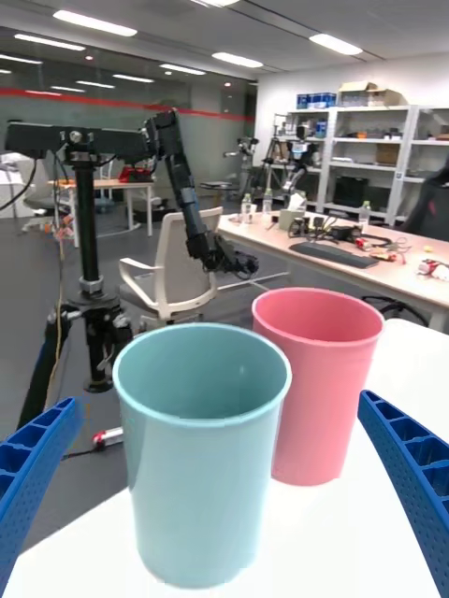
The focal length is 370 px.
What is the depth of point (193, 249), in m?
0.660
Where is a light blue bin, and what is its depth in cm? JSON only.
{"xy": [201, 439], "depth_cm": 27.8}
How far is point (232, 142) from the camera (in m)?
7.860
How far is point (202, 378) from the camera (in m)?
0.430
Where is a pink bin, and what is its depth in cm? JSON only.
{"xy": [316, 383], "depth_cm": 41.2}
